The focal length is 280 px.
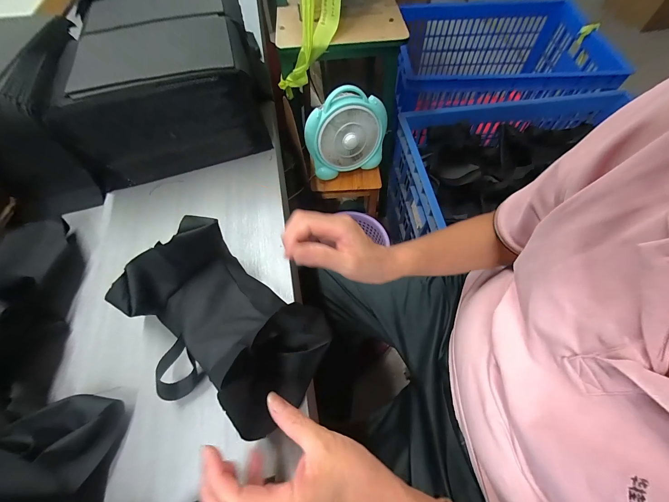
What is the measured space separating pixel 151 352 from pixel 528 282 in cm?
45.3

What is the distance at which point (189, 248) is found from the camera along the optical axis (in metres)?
0.335

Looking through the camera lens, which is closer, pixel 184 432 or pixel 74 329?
pixel 184 432

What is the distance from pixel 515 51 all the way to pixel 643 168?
1.710m

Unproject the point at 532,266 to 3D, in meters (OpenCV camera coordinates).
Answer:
(0.197, 0.015, 0.282)

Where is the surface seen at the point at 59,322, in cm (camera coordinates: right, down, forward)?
(-35.9, 9.3, 37.0)

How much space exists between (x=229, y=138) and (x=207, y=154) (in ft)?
0.161

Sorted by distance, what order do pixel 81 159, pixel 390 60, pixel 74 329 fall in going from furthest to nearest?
pixel 390 60
pixel 81 159
pixel 74 329

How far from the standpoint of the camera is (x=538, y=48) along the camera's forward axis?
139.3cm

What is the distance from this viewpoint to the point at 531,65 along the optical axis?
1461 mm

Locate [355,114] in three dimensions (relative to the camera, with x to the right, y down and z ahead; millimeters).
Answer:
(56, -372, 773)

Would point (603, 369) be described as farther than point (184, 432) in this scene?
No

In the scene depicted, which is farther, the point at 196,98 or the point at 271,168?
the point at 271,168

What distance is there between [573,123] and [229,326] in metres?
1.360

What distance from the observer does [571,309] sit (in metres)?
0.234

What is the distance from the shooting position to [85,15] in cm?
51.3

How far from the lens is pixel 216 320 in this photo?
301 mm

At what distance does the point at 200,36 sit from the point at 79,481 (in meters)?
0.563

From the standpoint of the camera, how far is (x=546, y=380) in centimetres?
25.2

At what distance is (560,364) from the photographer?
0.246 m

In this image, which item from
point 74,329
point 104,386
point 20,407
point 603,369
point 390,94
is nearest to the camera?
point 603,369

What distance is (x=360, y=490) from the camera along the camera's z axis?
0.227 meters

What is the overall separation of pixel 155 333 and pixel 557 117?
1374 millimetres
